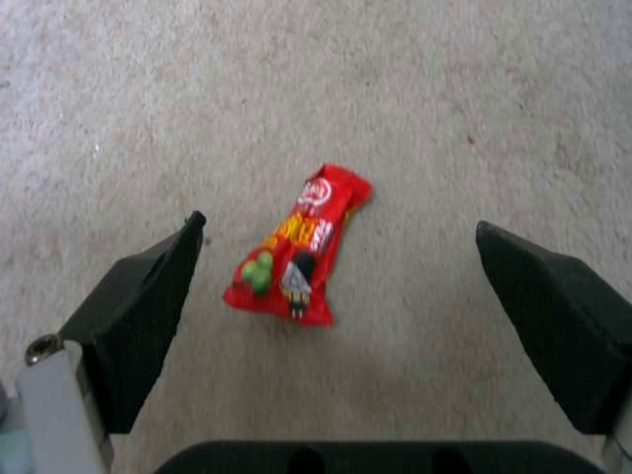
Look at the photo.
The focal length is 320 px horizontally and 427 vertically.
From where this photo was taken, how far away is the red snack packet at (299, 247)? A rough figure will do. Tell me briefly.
15 cm or so.
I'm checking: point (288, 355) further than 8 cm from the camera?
Yes
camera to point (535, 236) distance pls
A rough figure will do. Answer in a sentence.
The depth is 15 cm.
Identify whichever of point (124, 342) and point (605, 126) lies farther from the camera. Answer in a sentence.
That's point (605, 126).
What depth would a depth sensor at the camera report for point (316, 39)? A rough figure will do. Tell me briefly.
About 20 cm from the camera.
